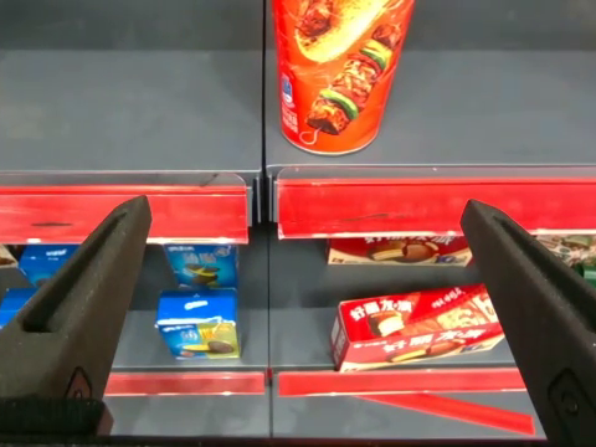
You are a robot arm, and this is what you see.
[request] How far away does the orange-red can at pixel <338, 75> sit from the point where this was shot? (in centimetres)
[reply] Roughly 21.6 cm.
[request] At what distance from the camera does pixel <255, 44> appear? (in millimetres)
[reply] Pixel <255, 44> sits about 342 mm away.
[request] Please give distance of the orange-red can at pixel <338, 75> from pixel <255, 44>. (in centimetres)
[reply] Looks like 15.8 cm.
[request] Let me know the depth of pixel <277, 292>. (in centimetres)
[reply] 61.8 cm or so.
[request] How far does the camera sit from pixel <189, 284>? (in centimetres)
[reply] I'd say 58.1 cm.
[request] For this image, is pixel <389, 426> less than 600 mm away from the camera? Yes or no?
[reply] No
